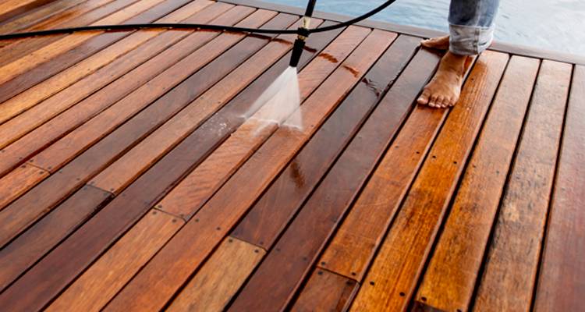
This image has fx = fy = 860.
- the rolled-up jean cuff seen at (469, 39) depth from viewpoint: 3338 millimetres
